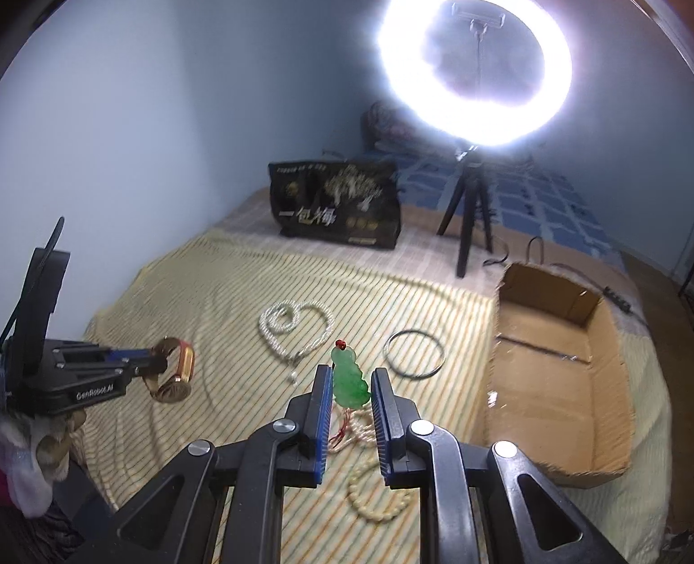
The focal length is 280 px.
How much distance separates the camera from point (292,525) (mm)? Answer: approximately 161 millimeters
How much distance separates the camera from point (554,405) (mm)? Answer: approximately 216 millimeters
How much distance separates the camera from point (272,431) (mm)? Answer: approximately 71 millimeters
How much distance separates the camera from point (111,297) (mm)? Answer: approximately 395 millimeters
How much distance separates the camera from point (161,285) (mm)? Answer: approximately 420 millimeters
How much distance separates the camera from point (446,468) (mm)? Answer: approximately 56 millimeters
